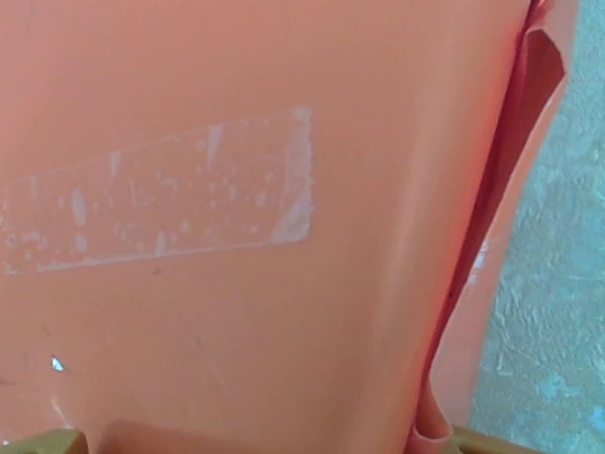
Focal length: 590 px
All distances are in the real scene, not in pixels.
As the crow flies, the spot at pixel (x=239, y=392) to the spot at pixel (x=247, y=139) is 3 cm.
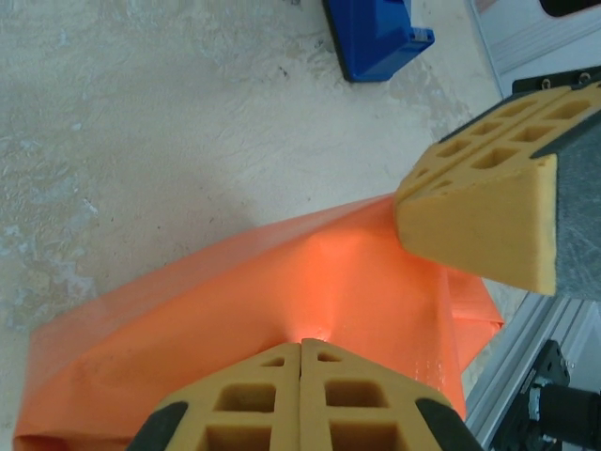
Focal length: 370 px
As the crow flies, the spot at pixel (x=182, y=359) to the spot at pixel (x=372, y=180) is 28 cm.
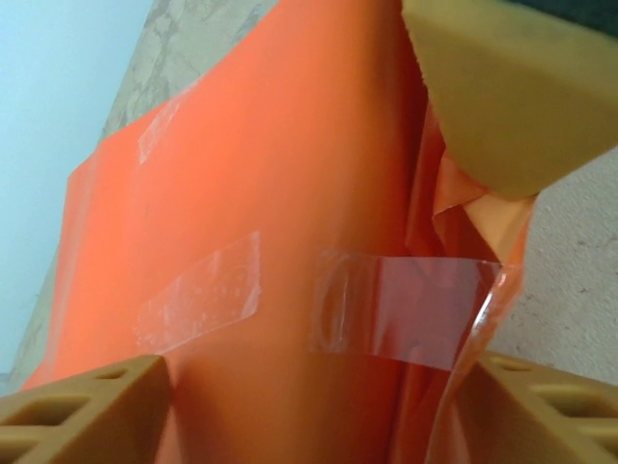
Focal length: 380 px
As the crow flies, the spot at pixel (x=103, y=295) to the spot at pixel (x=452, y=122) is 14 cm.
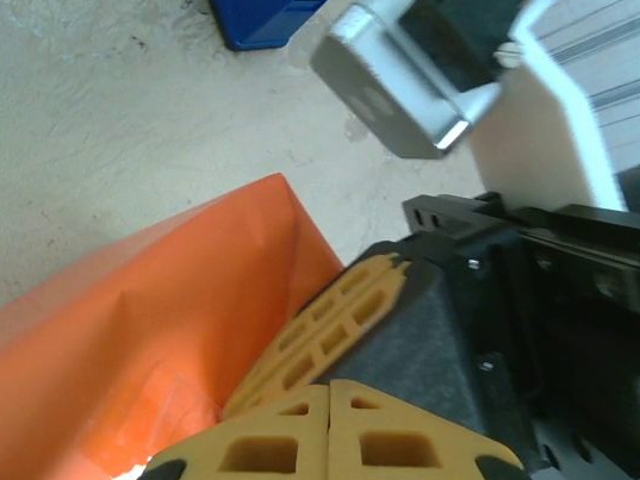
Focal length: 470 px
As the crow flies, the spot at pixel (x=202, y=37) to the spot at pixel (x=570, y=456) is 33 cm.
